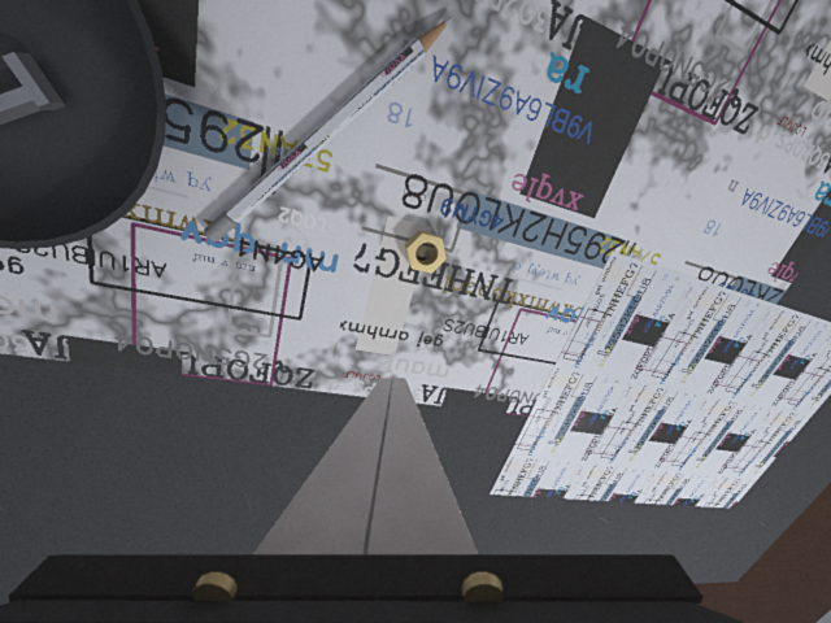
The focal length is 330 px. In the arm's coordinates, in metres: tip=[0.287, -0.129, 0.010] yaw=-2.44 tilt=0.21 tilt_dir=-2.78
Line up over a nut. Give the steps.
Nut: at (435, 256)
Spot straight below the gripper: (374, 293)
Error right in the image: about 0.034 m
Error up in the image: about 0.021 m
Image right, in the arm's axes = (cos(yaw), sin(yaw)) = (cos(-2.44), sin(-2.44)) = (-0.764, -0.645)
Image up, in the arm's axes = (-sin(yaw), cos(yaw)) = (0.645, -0.764)
Move = error right * image right + error up * image up = 0.034 * (-0.764, -0.645) + 0.021 * (0.645, -0.764) = (-0.012, -0.038) m
New position = tip + move = (0.287, -0.129) + (-0.012, -0.038) = (0.275, -0.167) m
Length of the move = sqrt((-0.012)^2 + (-0.038)^2) = 0.040 m
Lined up before the move (within 0.02 m)? 0.040 >= 0.02, so no
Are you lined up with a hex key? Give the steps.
Hex key: at (29, 90)
Spot straight below the gripper: (374, 293)
Error right in the image: about -0.121 m
Error up in the image: about 0.094 m
Image right, in the arm's axes = (cos(yaw), sin(yaw)) = (cos(-2.44), sin(-2.44)) = (-0.764, -0.645)
Image up, in the arm's axes = (-sin(yaw), cos(yaw)) = (0.645, -0.764)
Move = error right * image right + error up * image up = -0.121 * (-0.764, -0.645) + 0.094 * (0.645, -0.764) = (0.153, 0.006) m
New position = tip + move = (0.287, -0.129) + (0.153, 0.006) = (0.440, -0.123) m
Length of the move = sqrt(0.153^2 + 0.006^2) = 0.153 m
Lined up (within 0.02 m)? 0.153 >= 0.02, so no
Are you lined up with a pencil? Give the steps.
Pencil: at (323, 133)
Spot straight below the gripper: (374, 293)
Error right in the image: about -0.017 m
Error up in the image: about 0.080 m
Image right, in the arm's axes = (cos(yaw), sin(yaw)) = (cos(-2.44), sin(-2.44)) = (-0.764, -0.645)
Image up, in the arm's axes = (-sin(yaw), cos(yaw)) = (0.645, -0.764)
Move = error right * image right + error up * image up = -0.017 * (-0.764, -0.645) + 0.080 * (0.645, -0.764) = (0.065, -0.050) m
New position = tip + move = (0.287, -0.129) + (0.065, -0.050) = (0.352, -0.179) m
Length of the move = sqrt(0.065^2 + (-0.050)^2) = 0.082 m
Lined up (within 0.02 m)? 0.082 >= 0.02, so no
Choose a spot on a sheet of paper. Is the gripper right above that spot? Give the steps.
Sheet of paper: at (669, 393)
Spot straight below the gripper: (374, 293)
Error right in the image: about 0.229 m
Error up in the image: about -0.105 m
Image right, in the arm's axes = (cos(yaw), sin(yaw)) = (cos(-2.44), sin(-2.44)) = (-0.764, -0.645)
Image up, in the arm's axes = (-sin(yaw), cos(yaw)) = (0.645, -0.764)
Move = error right * image right + error up * image up = 0.229 * (-0.764, -0.645) + (-0.105) * (0.645, -0.764) = (-0.243, -0.067) m
New position = tip + move = (0.287, -0.129) + (-0.243, -0.067) = (0.044, -0.196) m
Length of the move = sqrt((-0.243)^2 + (-0.067)^2) = 0.252 m
Lined up (within 0.02 m)? 0.252 >= 0.02, so no
